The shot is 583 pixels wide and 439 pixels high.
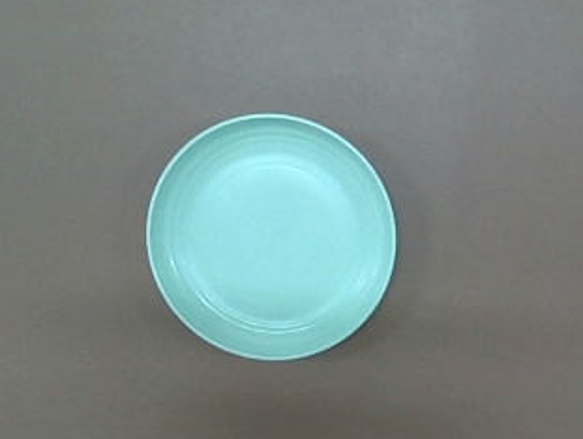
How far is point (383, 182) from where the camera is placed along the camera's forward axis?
0.600 meters

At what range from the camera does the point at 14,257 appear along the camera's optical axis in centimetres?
63.3

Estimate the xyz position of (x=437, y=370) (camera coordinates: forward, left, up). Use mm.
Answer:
(614, -127, -131)

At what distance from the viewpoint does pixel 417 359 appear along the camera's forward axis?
61.5cm

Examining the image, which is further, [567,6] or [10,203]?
[10,203]

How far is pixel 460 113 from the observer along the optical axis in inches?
23.19

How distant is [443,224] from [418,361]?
121 mm

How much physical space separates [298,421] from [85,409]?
0.610ft

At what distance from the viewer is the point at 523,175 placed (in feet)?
1.936

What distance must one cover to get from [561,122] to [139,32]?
343mm

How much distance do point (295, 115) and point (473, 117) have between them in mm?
144

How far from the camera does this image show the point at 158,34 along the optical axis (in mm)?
602

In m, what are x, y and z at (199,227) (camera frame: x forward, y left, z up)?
(0.612, 0.073, -0.008)

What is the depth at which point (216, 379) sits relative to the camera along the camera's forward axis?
0.631 meters

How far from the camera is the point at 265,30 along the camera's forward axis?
0.595 metres

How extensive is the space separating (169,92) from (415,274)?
24.7 centimetres

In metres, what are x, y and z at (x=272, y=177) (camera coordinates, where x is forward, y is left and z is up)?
(0.604, 0.014, 0.033)

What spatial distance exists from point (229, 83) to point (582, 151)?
29.1 cm

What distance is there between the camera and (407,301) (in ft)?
2.000

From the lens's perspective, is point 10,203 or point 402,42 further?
point 10,203
